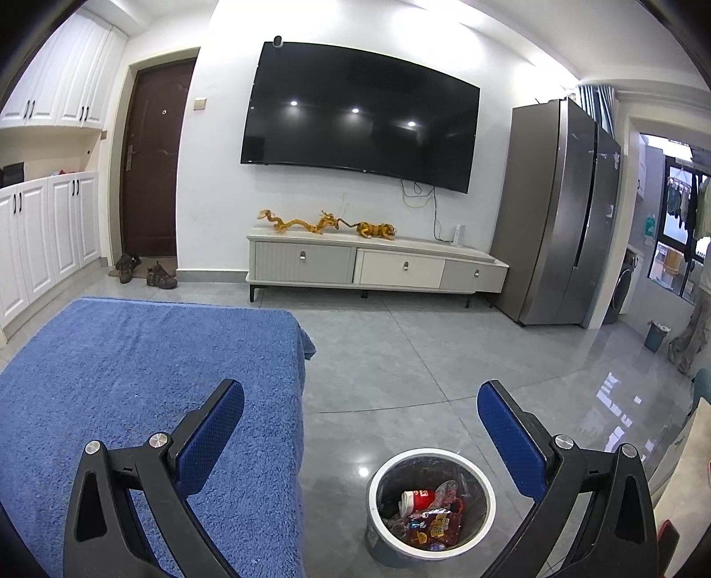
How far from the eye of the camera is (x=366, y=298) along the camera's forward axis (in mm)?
1874

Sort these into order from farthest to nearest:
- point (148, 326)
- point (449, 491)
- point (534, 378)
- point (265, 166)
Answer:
point (265, 166) > point (534, 378) > point (449, 491) > point (148, 326)

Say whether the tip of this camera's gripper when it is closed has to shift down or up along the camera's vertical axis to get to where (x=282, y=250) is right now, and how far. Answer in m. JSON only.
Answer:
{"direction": "up", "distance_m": 0.338}

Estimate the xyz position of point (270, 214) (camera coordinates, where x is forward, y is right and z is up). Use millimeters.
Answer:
(1544, -543, 539)

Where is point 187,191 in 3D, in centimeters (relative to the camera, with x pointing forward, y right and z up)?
(148.9, -117.6, 75.7)

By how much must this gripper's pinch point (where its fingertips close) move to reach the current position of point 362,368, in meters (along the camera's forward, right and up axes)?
(1.048, 0.009, -0.249)

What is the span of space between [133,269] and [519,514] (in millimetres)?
2905

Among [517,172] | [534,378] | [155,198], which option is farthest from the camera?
[155,198]

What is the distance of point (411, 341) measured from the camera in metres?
1.453

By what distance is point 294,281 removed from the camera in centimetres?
161.4

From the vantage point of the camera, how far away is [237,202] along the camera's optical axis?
5.240ft

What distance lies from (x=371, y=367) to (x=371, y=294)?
83.9 centimetres

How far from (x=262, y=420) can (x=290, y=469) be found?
0.245 ft

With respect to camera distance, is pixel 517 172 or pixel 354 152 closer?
pixel 354 152

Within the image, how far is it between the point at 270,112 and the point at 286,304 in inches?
48.34

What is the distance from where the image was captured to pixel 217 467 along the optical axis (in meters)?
0.221

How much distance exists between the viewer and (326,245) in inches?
61.53

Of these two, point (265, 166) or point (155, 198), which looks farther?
point (155, 198)

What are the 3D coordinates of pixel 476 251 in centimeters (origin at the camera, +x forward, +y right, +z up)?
(201.5, 92.1, 40.6)

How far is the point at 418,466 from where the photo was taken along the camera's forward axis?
0.505 m

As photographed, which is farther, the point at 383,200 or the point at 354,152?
the point at 383,200

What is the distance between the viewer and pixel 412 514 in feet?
1.354

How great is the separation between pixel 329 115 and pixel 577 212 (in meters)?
1.843

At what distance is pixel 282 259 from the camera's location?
60.46 inches

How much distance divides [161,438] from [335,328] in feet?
4.611

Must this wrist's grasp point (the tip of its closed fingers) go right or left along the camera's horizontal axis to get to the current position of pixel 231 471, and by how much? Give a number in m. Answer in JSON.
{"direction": "left", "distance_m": 0.134}

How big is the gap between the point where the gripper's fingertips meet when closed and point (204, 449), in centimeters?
7.9
